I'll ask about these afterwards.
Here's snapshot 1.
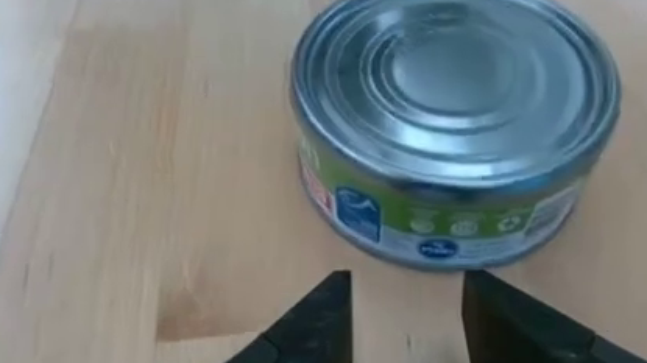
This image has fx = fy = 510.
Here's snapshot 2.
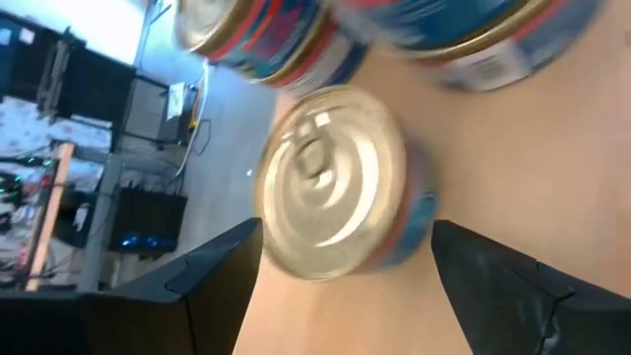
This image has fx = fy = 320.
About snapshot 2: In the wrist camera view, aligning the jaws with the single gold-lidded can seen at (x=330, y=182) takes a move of 5 mm left and 11 mm up.
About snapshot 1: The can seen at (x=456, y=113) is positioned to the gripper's right.
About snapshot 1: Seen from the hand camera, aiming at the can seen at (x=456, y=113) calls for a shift up.
